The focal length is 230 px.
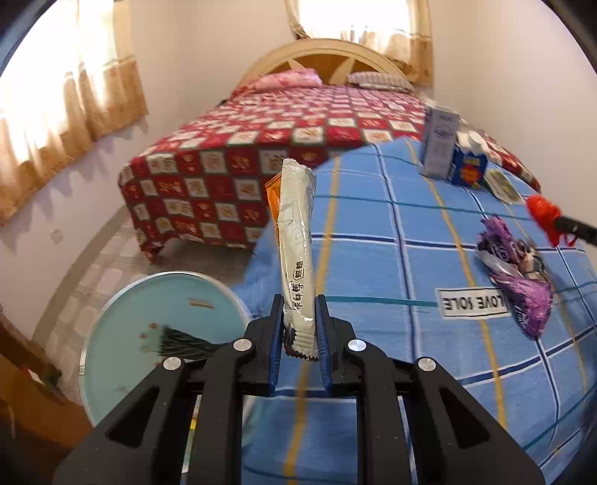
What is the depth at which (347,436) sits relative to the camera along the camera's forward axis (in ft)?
0.362

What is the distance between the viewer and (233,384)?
57 mm

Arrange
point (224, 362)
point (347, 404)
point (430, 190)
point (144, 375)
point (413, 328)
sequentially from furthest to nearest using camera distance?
point (430, 190), point (144, 375), point (413, 328), point (347, 404), point (224, 362)

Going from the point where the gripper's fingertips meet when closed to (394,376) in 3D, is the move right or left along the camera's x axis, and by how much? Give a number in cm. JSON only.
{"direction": "right", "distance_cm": 3.2}

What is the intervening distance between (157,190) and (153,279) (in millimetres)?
712

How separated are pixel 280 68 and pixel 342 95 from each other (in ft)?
4.011

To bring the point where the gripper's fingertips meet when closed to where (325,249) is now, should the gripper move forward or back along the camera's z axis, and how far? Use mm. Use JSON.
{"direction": "forward", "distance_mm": 100}

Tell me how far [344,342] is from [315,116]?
0.817m

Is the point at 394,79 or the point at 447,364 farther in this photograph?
the point at 394,79

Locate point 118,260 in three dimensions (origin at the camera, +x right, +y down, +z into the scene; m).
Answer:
(-1.166, 0.097, 1.152)

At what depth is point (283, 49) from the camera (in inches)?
69.72

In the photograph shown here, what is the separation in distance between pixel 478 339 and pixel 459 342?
24 mm

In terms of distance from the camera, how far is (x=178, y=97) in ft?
6.176

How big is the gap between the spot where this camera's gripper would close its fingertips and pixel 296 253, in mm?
30

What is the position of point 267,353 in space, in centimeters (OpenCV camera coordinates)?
(-1.1, 3.9, 7.6)

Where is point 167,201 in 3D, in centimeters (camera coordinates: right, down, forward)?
(-52.9, -17.7, 80.7)

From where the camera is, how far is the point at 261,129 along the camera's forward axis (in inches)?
25.83

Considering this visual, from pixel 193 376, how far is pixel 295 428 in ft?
0.369

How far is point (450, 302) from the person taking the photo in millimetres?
175

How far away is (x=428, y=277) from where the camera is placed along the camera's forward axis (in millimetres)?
199

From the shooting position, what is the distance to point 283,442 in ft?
0.404

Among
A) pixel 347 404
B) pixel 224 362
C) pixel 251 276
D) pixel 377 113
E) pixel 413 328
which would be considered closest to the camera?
pixel 224 362

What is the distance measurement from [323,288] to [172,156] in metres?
0.733

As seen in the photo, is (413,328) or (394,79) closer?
(413,328)

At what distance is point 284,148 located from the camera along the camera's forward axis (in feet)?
1.983

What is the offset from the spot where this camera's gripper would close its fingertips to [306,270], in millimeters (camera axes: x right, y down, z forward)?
(4, -21, -2)

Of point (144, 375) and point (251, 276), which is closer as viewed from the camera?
point (144, 375)
